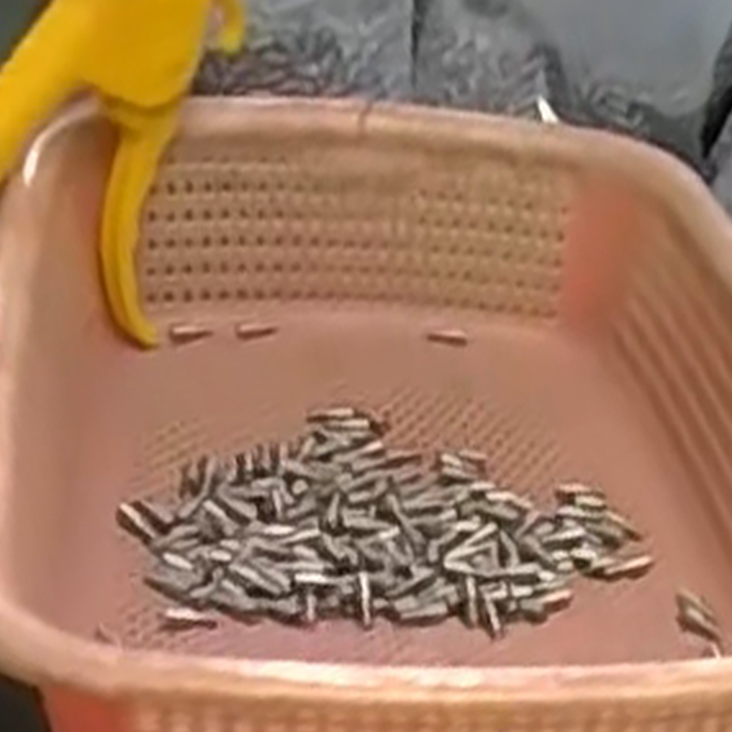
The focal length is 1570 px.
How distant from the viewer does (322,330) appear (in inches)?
21.83

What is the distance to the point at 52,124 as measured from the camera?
49.2 cm

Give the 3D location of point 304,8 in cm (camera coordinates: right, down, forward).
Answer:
(-2.2, -13.1, 60.4)

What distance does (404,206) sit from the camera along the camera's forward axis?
0.548 meters

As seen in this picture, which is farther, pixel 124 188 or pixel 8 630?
pixel 124 188

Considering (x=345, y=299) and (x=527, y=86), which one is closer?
(x=345, y=299)

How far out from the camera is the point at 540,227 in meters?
0.542

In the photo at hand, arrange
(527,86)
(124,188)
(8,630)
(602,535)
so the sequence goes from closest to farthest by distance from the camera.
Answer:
(8,630)
(602,535)
(124,188)
(527,86)

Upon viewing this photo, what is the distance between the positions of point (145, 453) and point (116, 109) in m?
0.109

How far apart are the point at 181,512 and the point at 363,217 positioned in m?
0.141

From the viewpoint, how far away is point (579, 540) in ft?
1.477

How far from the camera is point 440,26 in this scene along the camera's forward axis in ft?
2.194

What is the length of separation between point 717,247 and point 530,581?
0.400 ft

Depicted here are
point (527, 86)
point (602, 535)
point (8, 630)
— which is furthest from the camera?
point (527, 86)

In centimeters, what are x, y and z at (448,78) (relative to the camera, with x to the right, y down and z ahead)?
(3.4, -11.8, 66.3)

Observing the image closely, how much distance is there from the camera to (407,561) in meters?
0.428

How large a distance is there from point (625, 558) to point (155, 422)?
0.168 meters

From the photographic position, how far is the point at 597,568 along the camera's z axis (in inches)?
17.50

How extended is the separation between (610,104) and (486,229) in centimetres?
11.1

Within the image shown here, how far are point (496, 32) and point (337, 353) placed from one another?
18.9 cm

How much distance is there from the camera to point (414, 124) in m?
0.539

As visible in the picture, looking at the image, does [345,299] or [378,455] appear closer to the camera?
[378,455]

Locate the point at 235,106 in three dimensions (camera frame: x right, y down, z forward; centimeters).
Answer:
(-4.3, -8.5, 54.0)
